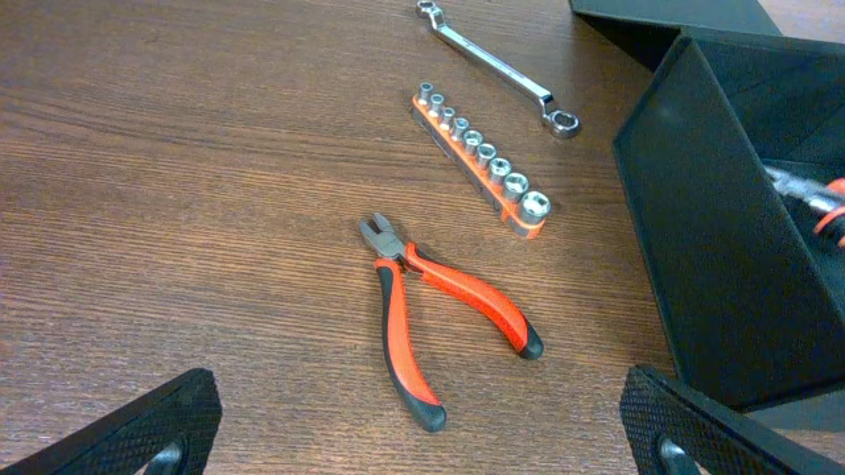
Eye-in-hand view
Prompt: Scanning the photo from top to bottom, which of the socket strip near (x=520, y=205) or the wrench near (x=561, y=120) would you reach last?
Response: the socket strip

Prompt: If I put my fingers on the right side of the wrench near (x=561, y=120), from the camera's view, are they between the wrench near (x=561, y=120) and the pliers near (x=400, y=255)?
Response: no

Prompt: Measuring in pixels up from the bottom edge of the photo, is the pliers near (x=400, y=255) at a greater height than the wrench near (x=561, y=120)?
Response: no

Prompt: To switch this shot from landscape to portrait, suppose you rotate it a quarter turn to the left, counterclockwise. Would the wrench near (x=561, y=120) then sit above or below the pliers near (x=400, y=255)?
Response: above

